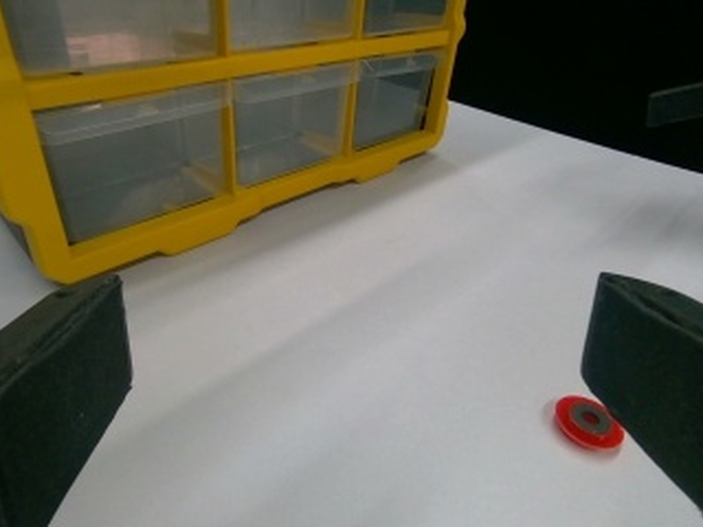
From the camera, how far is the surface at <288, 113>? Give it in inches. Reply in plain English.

Looking through the camera, the surface at <288, 113> is about 14.0 inches away.

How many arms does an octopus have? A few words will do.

Eight arms

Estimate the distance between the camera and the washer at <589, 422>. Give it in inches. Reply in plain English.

In camera coordinates, the washer at <589, 422> has a depth of 9.2 inches.

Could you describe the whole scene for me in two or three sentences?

A yellow storage unit with clear compartments stands on a white surface, towards the upper left. A small red disc with a grey centre lies on the surface at the lower right. Dark gripper fingers reach in from both sides, and the background at the upper right is black.

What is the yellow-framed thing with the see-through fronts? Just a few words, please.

A small drawer organiser

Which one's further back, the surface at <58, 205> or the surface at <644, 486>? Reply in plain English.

Between the surface at <58, 205> and the surface at <644, 486>, the one lying at greater depth is the surface at <58, 205>.

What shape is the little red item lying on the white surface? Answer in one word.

Round

